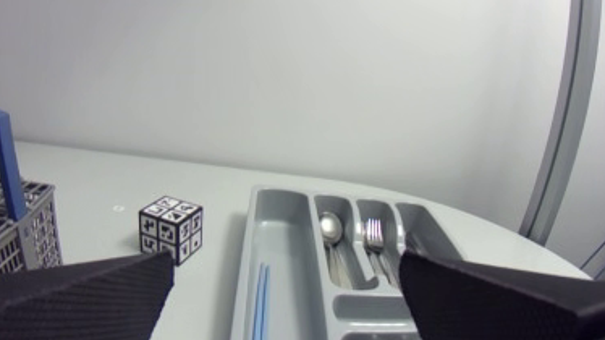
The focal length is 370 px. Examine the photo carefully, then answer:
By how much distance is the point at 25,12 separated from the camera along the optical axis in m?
0.653

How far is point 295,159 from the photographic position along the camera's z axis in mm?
824

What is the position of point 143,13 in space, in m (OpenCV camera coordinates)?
(-0.343, -0.338, 0.692)

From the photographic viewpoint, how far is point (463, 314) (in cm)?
6.8

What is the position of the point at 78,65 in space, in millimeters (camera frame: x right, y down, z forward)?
(-518, -242, 716)

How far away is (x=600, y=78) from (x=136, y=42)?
1220mm

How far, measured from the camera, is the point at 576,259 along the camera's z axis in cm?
96.2

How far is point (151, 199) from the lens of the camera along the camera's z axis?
1.918 feet

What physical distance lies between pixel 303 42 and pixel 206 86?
0.227 meters

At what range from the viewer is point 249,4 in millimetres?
705

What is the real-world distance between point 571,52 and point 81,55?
104.5cm

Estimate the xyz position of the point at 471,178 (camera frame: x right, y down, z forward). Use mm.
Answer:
(430, 23, 867)

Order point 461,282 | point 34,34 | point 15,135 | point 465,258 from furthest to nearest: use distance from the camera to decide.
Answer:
1. point 15,135
2. point 34,34
3. point 465,258
4. point 461,282

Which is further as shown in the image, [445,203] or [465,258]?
[445,203]

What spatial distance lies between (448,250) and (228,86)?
544 millimetres

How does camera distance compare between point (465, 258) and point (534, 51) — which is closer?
point (465, 258)

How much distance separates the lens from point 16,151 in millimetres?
676

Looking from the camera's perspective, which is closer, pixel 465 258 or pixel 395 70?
pixel 465 258

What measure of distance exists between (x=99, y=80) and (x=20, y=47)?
0.870 feet

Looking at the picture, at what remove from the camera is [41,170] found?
609 millimetres

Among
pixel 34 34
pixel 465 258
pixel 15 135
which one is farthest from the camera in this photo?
pixel 15 135

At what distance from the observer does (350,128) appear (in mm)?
808

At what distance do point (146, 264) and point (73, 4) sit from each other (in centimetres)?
86.2
